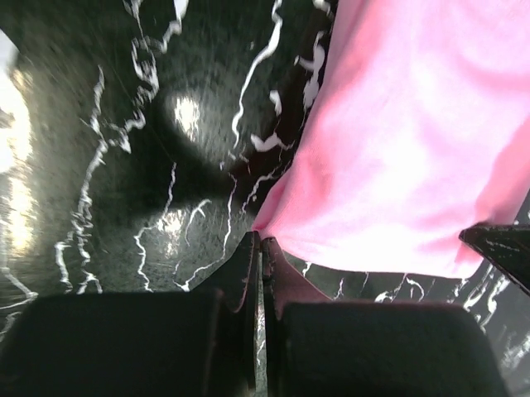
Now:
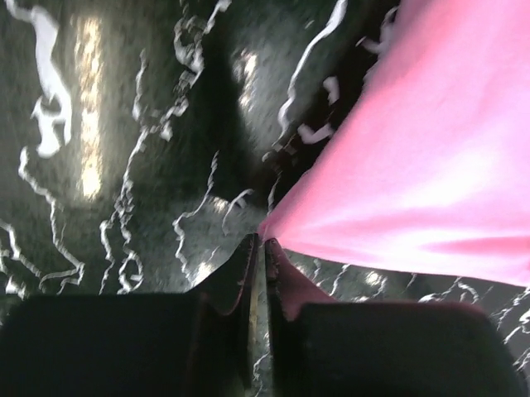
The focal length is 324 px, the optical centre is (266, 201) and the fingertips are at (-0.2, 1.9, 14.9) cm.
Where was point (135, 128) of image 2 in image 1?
[95, 141]
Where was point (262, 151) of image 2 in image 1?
[218, 160]
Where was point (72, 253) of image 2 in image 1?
[22, 279]
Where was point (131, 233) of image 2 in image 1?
[90, 253]
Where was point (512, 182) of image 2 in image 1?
[441, 176]
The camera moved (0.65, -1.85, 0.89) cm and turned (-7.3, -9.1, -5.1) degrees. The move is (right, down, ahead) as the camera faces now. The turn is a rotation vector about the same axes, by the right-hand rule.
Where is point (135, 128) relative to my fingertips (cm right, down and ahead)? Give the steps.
Same point in image 1: (95, 141)
Lens distortion: small
Corrected for the turn = (95, 141) rotated by (7.3, 9.1, 5.1) degrees = (159, 90)
Disparity in y = 90 − 128 = -38 px
Pixels from centre = 90 − 201 = -111 px
Depth = (focal length × move down − pixels from centre × move ahead) ÷ disparity = (324 × (-1.85) − (-111) × 0.89) ÷ (-38) = (-599.4 − (-98.79)) ÷ (-38) = -500.61 ÷ (-38) = 13.2 cm
Right of the camera = (x − centre x) × depth ÷ focal length = (135 − 266) × 13.2 ÷ 324 = -5.3 cm
Down from the camera = (y − centre y) × depth ÷ focal length = (128 − 201) × 13.2 ÷ 324 = -3.0 cm
Offset = (right, down, depth) − fingertips = (-5.3, -3.0, 13.2) − (-0.2, 1.9, 14.9) = (-5.1, -4.9, -1.7) cm
Between the fingers? no
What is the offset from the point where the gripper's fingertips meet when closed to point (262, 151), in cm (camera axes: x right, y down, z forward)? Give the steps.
Same point in image 1: (218, 160)
Lens distortion: small
Corrected for the turn = (218, 160) rotated by (7.3, 9.1, 5.1) degrees = (275, 116)
Disparity in y = 116 − 151 = -35 px
Pixels from centre = 116 − 201 = -85 px
Depth = (focal length × move down − pixels from centre × move ahead) ÷ disparity = (324 × (-1.85) − (-85) × 0.89) ÷ (-35) = (-599.4 − (-75.65)) ÷ (-35) = -523.75 ÷ (-35) = 15.0 cm
Right of the camera = (x − centre x) × depth ÷ focal length = (262 − 266) × 15.0 ÷ 324 = -0.2 cm
Down from the camera = (y − centre y) × depth ÷ focal length = (151 − 201) × 15.0 ÷ 324 = -2.3 cm
Offset = (right, down, depth) − fingertips = (-0.2, -2.3, 15.0) − (-0.2, 1.9, 14.9) = (0.0, -4.2, 0.1) cm
Between the fingers? no
